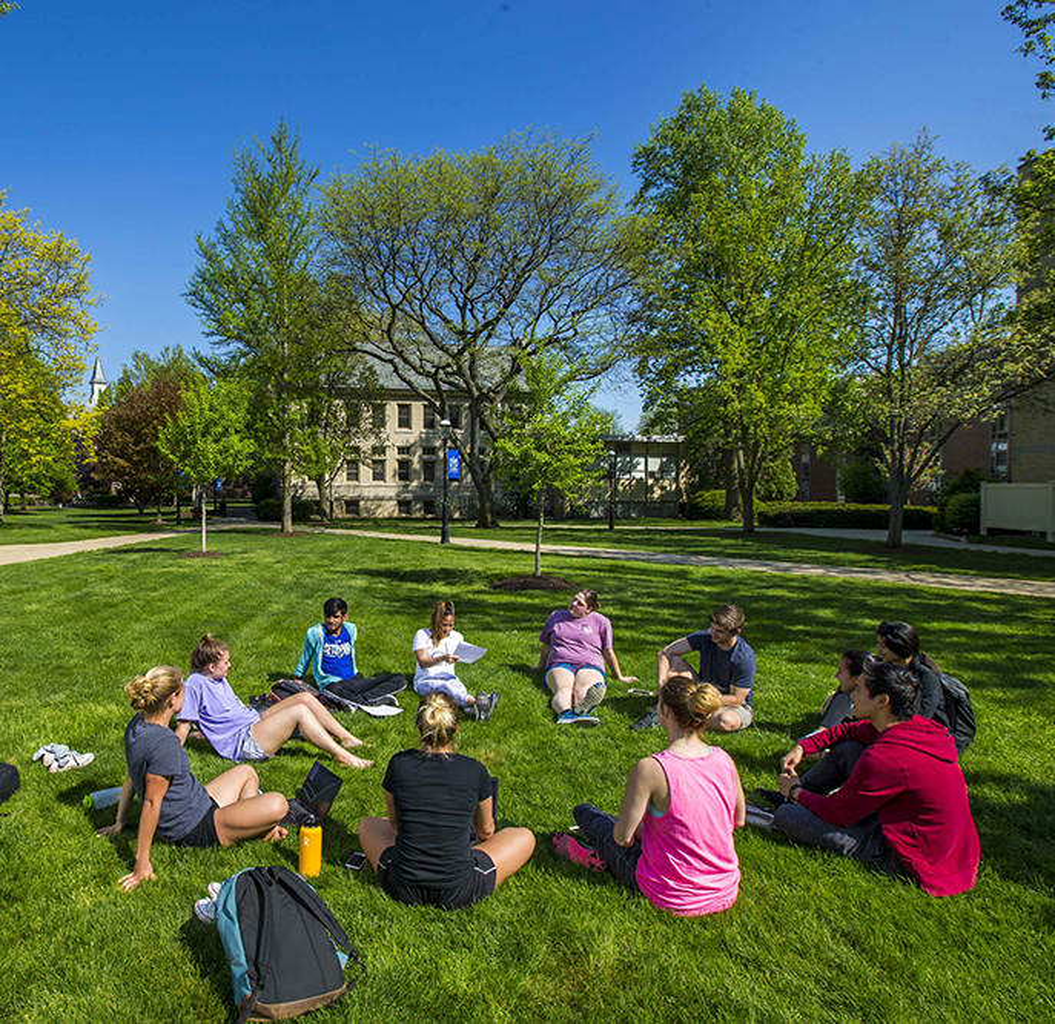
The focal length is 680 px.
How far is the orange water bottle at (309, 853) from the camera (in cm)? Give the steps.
Edges: (310, 826), (310, 876)
Real size: about 27.2 cm
Apparent size = 876 - 826 = 50 px
Distance = focal length * real size / apparent size = 680 * 27.2 / 50 = 369.9 cm
